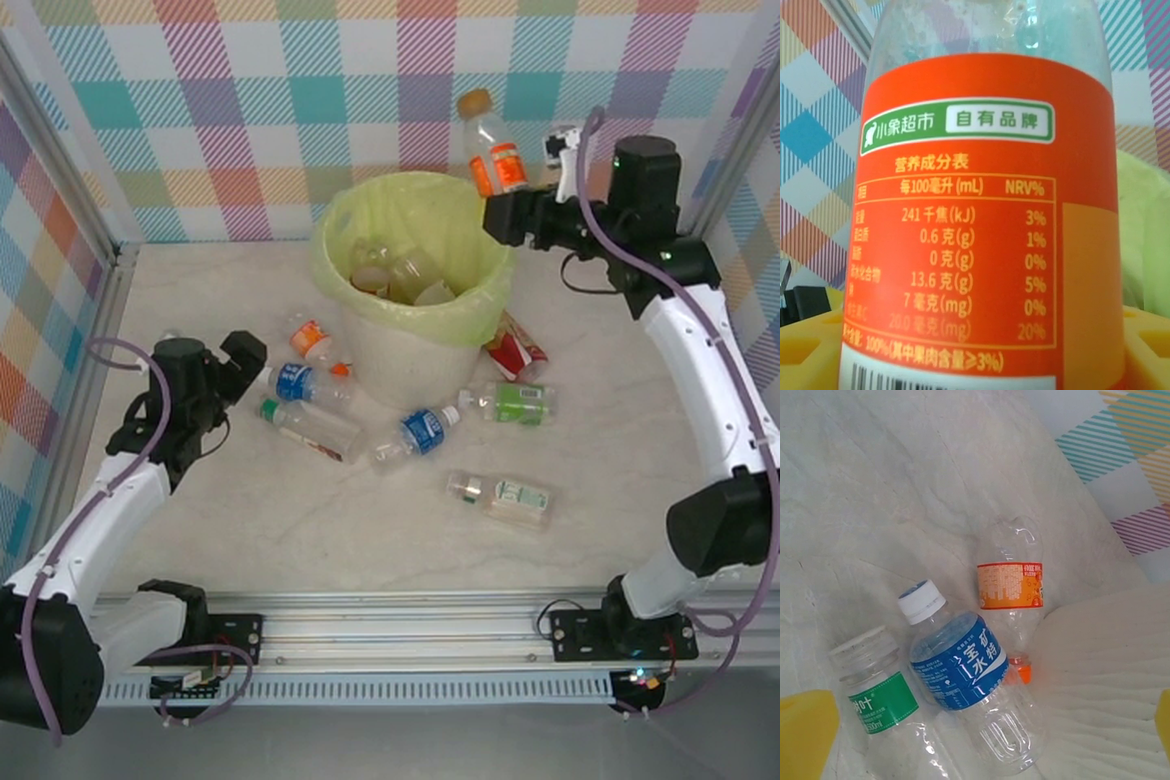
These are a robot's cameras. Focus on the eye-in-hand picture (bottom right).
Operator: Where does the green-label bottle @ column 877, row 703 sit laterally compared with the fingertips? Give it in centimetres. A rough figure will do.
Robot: It's 7 centimetres left.
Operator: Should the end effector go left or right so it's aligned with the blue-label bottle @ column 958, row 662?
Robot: Looks like left.
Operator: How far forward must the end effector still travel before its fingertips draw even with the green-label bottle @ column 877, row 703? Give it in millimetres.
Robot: 72 millimetres along the approach axis.
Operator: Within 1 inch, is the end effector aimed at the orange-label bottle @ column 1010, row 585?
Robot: No
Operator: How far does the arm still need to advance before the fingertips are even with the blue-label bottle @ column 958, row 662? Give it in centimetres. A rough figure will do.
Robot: Something like 10 centimetres.
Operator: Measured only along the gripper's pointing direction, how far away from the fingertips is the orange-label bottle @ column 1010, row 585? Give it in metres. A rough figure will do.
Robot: 0.19 metres in the pointing direction.
